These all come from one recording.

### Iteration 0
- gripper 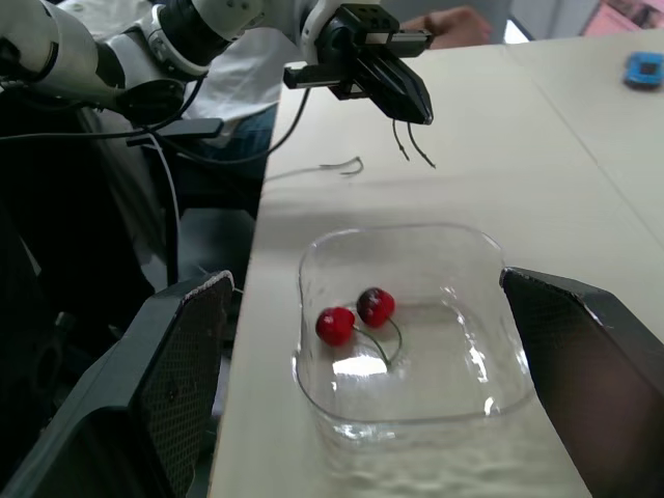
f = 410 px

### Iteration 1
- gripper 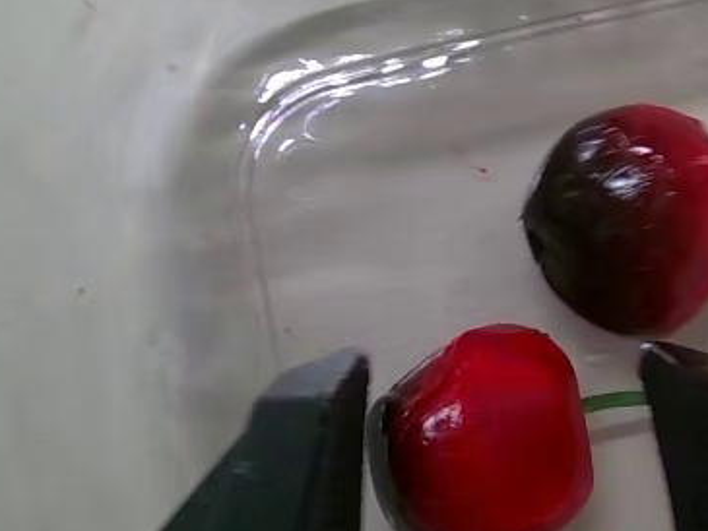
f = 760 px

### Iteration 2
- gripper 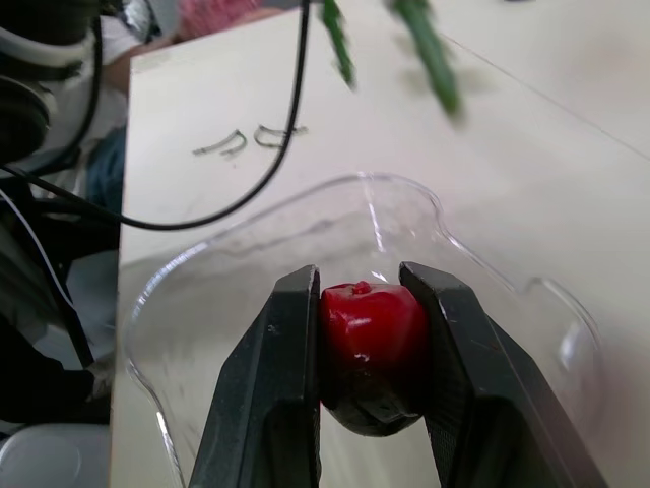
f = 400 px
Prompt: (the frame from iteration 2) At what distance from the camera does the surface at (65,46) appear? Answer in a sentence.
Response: The depth is 21.0 centimeters.

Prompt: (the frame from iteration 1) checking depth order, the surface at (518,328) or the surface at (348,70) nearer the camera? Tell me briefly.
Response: The surface at (518,328), by the look of it.

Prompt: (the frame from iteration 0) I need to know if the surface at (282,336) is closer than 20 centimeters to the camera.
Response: no

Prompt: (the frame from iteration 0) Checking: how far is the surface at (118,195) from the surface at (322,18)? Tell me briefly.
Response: Best guess: 75.5 centimeters.

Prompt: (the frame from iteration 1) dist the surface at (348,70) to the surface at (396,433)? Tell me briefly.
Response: ~6.4 centimeters

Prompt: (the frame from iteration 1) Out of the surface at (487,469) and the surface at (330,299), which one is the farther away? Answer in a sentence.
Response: The surface at (330,299) is deeper.

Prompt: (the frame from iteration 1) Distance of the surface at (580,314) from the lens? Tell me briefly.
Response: 11.3 centimeters from the camera.

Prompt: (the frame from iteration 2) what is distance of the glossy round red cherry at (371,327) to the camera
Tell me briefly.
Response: Roughly 7.0 centimeters from the viewpoint.

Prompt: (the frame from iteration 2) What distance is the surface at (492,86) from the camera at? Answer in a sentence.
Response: It's roughly 38.4 centimeters from the lens.

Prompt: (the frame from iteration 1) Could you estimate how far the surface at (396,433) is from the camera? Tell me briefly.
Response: Depth: 9.6 centimeters.

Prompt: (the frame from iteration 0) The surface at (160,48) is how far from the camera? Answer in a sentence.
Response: It's 35.3 centimeters away.

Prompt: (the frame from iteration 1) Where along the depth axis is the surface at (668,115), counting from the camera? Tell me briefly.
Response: Roughly 10.7 centimeters from the viewpoint.

